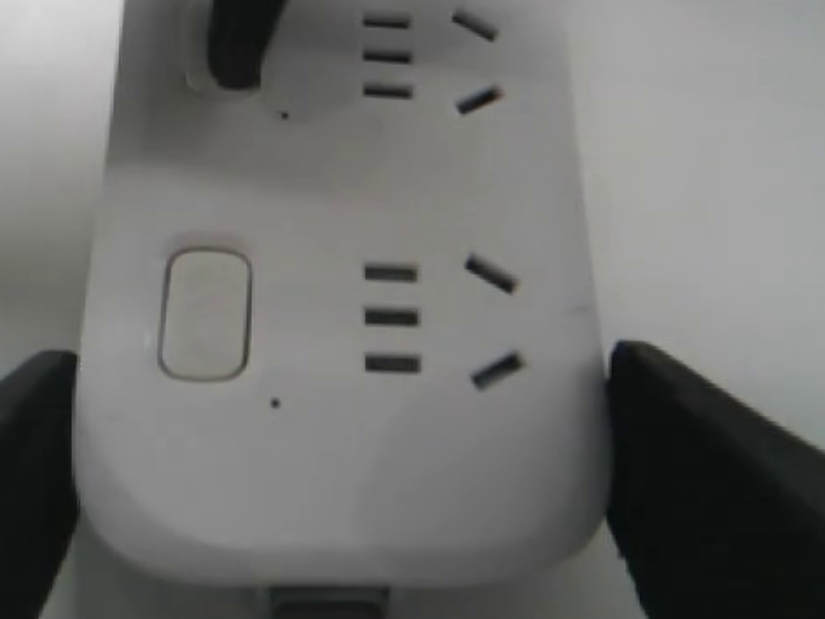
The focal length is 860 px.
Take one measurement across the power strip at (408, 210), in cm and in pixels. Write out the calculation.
Actual span ≈ 6.7 cm
Endpoints: (98, 210), (582, 210)
Span in pixels = 582 - 98 = 484 px
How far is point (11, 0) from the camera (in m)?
0.16
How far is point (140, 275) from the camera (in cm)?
11.0
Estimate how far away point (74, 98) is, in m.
0.15
